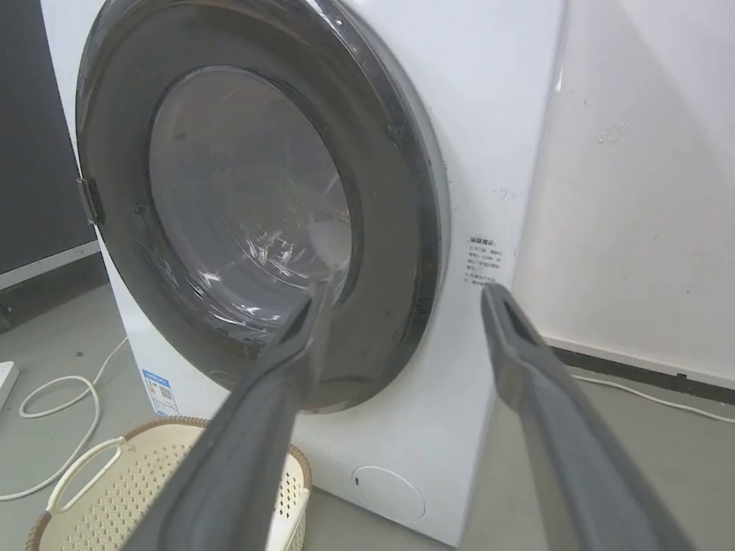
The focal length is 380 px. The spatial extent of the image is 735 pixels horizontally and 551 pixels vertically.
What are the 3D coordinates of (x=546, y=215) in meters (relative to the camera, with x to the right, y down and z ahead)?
(0.390, -0.131, 0.786)

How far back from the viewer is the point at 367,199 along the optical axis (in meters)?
0.313

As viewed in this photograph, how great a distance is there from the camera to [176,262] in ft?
1.738

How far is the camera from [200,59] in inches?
14.30

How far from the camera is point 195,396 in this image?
65.8 centimetres

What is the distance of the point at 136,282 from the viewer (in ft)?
1.748

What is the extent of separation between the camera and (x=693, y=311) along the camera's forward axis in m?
0.727

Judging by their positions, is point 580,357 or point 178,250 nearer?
point 178,250

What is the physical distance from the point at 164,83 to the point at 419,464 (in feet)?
1.778

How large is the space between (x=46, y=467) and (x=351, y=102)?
0.847 meters

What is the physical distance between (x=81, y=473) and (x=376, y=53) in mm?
829

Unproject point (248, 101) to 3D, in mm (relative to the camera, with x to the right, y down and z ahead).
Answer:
(-126, -186, 404)

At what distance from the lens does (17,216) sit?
39.88 inches

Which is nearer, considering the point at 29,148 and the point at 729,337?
the point at 729,337

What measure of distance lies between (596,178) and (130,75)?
78.1cm

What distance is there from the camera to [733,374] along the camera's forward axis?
735mm

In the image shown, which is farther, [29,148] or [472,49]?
[29,148]

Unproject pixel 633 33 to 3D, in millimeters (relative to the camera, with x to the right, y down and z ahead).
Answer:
(471, -432, 607)

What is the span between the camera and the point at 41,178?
1044 mm

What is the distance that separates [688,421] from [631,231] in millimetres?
431

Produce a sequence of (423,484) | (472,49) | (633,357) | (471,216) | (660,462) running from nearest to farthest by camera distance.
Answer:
(472,49) → (471,216) → (423,484) → (660,462) → (633,357)

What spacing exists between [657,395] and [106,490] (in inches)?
41.72

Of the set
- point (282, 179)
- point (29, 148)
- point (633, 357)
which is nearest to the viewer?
point (282, 179)
